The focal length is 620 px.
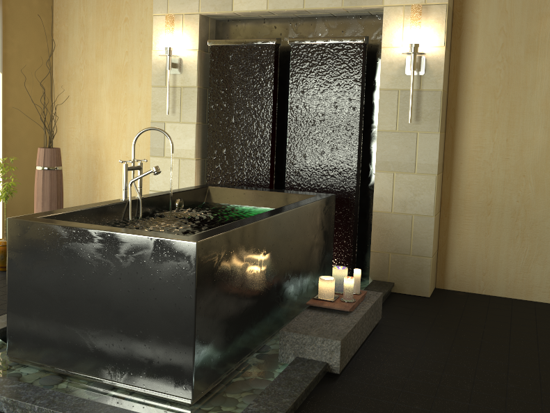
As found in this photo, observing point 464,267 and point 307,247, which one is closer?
point 307,247

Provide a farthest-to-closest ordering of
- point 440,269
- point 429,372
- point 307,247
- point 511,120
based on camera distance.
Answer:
point 440,269, point 511,120, point 307,247, point 429,372

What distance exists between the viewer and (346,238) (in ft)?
16.1

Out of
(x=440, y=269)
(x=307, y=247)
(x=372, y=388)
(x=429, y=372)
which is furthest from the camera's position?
(x=440, y=269)

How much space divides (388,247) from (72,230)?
263 centimetres

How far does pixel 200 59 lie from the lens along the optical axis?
17.1 ft

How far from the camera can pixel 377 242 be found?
4.79 m

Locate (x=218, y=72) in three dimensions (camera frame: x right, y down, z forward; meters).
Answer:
(-0.47, -1.13, 5.13)

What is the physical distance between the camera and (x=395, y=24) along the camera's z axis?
455cm

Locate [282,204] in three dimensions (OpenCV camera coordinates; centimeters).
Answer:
(5, -2, 453)

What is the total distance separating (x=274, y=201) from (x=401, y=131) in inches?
42.6

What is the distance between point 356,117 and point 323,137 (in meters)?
0.31

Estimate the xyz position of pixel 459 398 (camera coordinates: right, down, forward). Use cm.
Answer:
(87, 91, 299)

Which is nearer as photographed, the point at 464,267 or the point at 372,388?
the point at 372,388

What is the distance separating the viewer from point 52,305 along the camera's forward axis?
2.96m

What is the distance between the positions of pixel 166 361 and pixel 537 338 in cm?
240

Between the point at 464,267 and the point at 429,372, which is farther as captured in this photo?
the point at 464,267

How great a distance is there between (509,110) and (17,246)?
140 inches

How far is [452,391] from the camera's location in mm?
3075

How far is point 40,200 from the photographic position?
17.1 ft

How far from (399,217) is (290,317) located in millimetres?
1333

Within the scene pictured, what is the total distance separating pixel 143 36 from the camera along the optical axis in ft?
18.7

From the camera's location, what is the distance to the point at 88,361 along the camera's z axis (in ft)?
9.57
